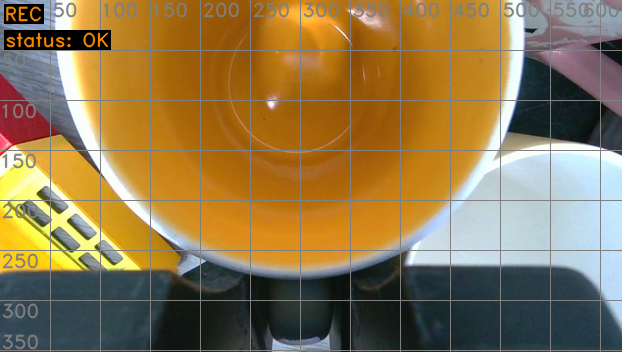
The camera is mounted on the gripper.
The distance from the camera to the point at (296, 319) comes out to 88mm.
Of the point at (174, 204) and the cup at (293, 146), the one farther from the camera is the cup at (293, 146).
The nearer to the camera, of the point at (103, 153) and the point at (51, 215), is the point at (103, 153).
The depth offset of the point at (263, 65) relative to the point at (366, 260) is 62mm.
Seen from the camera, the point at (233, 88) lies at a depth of 128mm.
